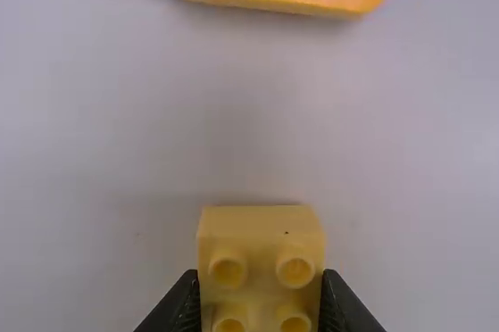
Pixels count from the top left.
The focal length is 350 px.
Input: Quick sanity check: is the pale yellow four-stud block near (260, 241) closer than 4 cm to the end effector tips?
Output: Yes
